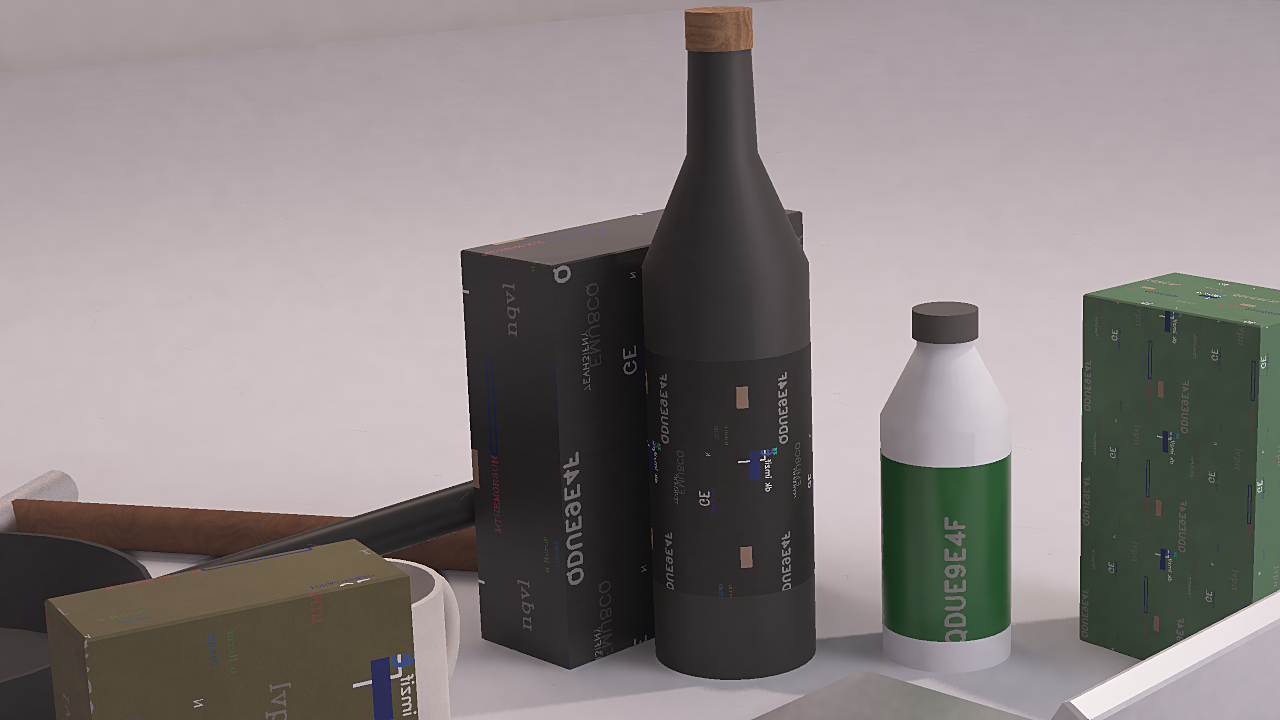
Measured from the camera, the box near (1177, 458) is 102 cm away.
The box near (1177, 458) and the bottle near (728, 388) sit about 20 cm from each other.
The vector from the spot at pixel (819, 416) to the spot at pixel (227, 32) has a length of 264 cm.
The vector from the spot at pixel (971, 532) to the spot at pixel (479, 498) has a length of 23 cm.
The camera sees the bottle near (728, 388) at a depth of 102 cm.
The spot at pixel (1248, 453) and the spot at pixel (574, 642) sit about 32 cm from each other.
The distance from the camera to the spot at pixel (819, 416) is 149 cm.
